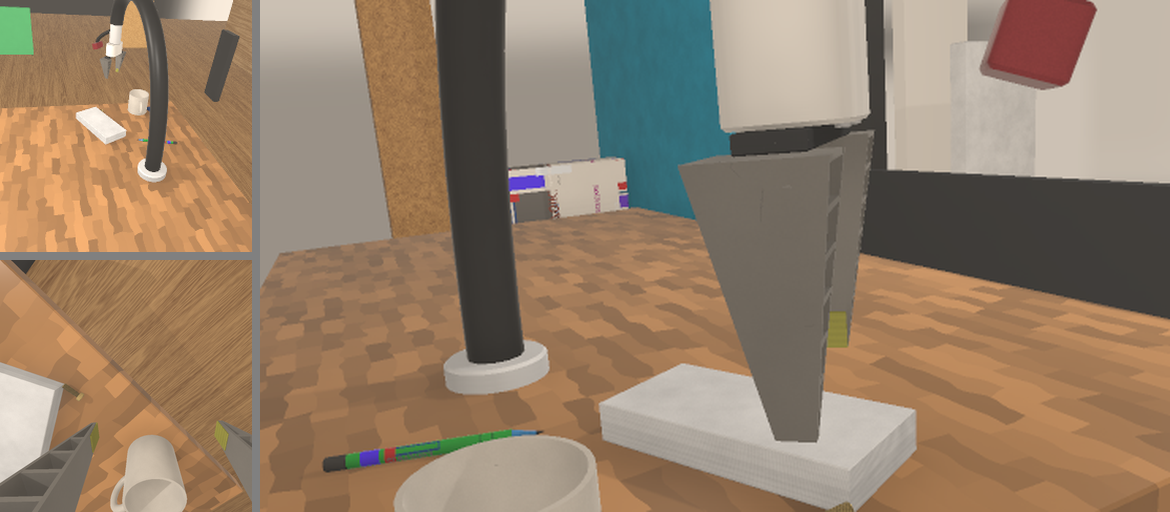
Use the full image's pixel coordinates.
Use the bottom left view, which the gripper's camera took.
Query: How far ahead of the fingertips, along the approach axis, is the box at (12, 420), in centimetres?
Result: Approx. 9.3 cm.
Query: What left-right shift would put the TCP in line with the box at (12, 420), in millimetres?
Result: Best guess: 182 mm to the left.
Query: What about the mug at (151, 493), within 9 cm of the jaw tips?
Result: nope
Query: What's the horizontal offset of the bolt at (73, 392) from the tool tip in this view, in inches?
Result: Best guess: 4.1 in to the left.
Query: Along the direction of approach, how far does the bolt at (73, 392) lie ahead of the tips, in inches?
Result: 4.5 in or so.
